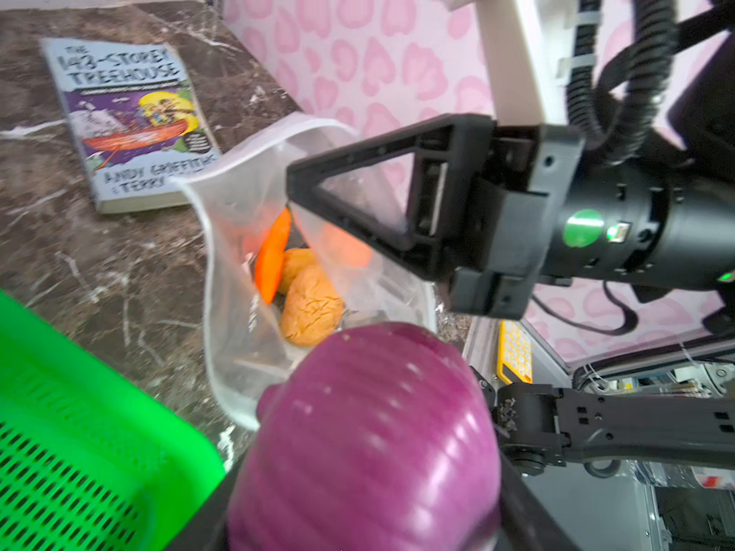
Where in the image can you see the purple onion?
(369, 443)

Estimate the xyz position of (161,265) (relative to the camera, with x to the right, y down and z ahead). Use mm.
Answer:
(-217, -10, 325)

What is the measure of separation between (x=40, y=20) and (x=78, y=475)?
0.47 meters

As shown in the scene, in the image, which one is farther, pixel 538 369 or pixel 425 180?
pixel 538 369

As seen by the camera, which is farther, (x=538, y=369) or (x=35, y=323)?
(x=538, y=369)

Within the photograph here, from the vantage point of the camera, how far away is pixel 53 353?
0.609 feet

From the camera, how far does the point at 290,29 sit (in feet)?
1.82

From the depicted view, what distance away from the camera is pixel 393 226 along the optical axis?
15.3 cm

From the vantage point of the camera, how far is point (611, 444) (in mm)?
302

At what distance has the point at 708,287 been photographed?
0.447 feet

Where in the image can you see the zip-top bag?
[245, 228]

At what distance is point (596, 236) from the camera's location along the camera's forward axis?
12.5cm

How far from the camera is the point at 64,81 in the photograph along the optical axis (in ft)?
1.07

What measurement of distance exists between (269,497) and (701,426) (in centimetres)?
40.4

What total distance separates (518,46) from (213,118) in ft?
1.46

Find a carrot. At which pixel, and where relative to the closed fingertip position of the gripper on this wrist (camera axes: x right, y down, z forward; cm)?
[272,255], offset (-10.2, -7.1, 23.8)

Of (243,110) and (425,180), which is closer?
(425,180)

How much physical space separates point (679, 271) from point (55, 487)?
0.40 m

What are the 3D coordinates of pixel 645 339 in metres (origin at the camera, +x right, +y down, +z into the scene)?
(0.529, 0.113, 0.587)

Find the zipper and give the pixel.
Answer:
(210, 286)

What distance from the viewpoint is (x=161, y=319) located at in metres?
0.31
